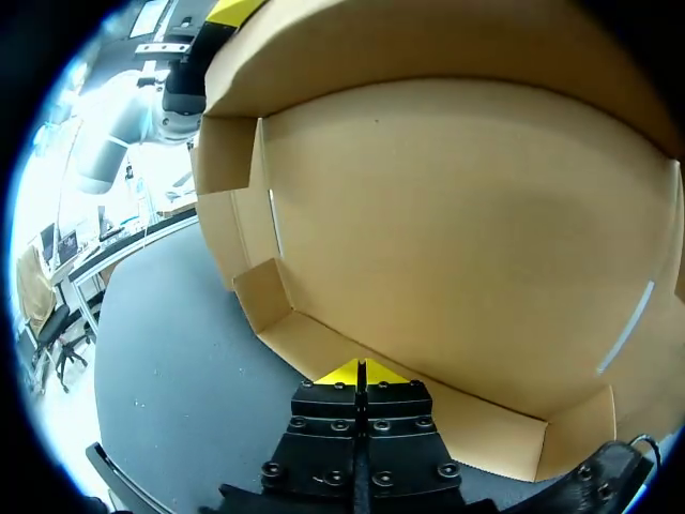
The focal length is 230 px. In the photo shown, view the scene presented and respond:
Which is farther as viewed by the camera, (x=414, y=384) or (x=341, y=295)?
(x=341, y=295)

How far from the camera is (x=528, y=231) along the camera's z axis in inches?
2.18

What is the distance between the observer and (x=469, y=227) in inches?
2.68

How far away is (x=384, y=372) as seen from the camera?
0.311 feet

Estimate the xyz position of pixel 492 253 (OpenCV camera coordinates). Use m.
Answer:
(0.045, -0.007, 0.066)

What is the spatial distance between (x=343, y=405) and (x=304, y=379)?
5.3cm

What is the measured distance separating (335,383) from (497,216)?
0.085m

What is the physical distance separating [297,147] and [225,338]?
0.135 m

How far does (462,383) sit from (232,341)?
149mm

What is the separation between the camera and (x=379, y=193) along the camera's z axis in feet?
0.279

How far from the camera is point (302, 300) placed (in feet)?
0.499

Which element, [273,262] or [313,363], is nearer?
[313,363]

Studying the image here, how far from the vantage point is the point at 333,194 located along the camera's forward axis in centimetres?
9.9

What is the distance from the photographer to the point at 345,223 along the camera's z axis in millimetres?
102

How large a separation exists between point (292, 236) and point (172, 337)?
0.440 feet

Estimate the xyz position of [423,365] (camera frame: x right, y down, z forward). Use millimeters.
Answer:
(34, 48, 110)

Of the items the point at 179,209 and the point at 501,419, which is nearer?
the point at 501,419

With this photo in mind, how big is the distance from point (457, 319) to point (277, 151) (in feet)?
0.413

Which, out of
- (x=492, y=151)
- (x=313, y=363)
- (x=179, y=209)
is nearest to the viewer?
(x=492, y=151)

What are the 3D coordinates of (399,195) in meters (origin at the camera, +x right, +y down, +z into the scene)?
(0.015, -0.029, 0.079)

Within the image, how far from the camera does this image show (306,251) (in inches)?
5.02

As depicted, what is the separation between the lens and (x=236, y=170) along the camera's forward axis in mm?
106

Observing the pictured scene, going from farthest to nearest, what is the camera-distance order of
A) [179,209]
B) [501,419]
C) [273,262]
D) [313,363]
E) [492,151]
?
[179,209]
[273,262]
[313,363]
[501,419]
[492,151]
